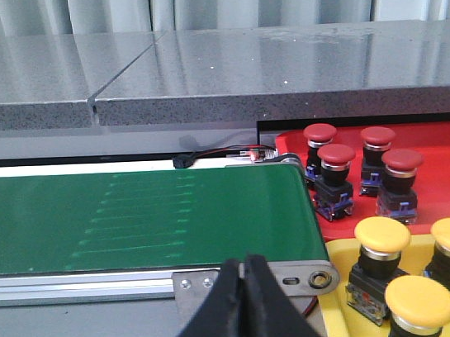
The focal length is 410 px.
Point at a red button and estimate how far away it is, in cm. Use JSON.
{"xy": [320, 131], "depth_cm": 46.3}
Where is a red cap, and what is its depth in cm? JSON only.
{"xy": [333, 154], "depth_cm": 41.5}
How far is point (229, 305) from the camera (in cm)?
8.6
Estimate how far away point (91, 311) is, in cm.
34.8
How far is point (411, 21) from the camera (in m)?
1.04
